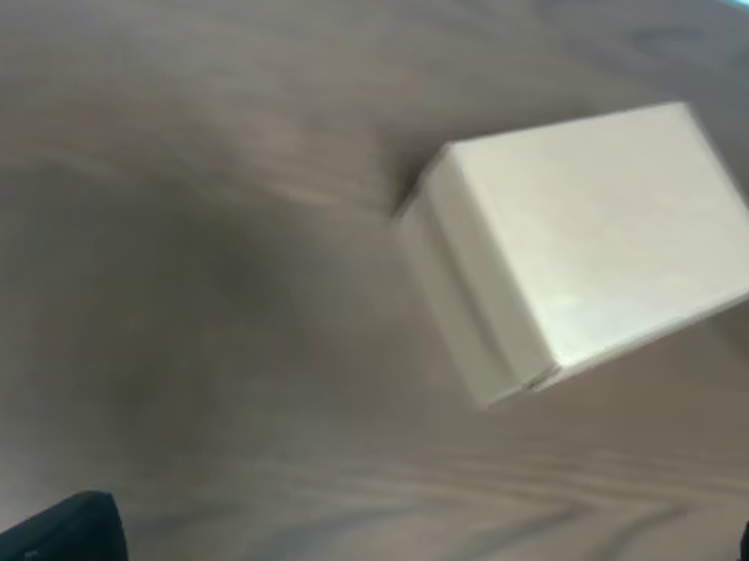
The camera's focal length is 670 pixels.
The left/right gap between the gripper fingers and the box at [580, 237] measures 8.4 cm right.
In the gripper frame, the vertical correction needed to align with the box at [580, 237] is 6.3 cm down.
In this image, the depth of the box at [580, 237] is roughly 36.9 cm.
